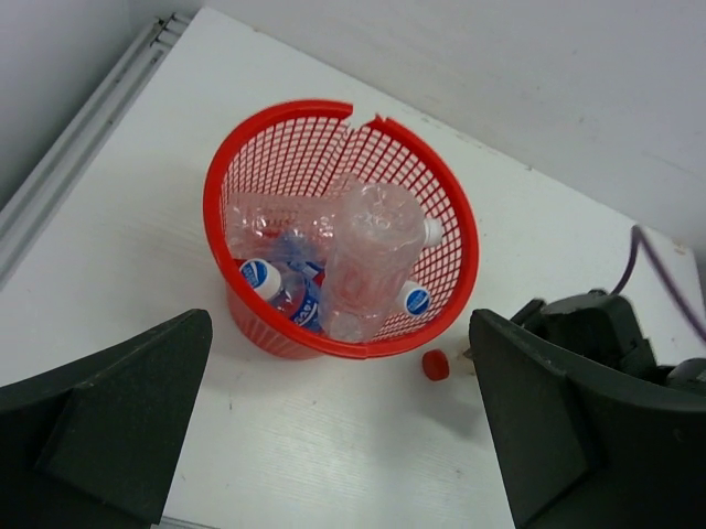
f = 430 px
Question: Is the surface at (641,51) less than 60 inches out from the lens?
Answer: Yes

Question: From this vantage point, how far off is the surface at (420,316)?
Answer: About 15.9 inches

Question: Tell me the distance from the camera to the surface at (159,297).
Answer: About 19.6 inches

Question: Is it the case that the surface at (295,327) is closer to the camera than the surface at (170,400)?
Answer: No

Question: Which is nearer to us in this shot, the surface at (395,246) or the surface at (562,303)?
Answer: The surface at (395,246)

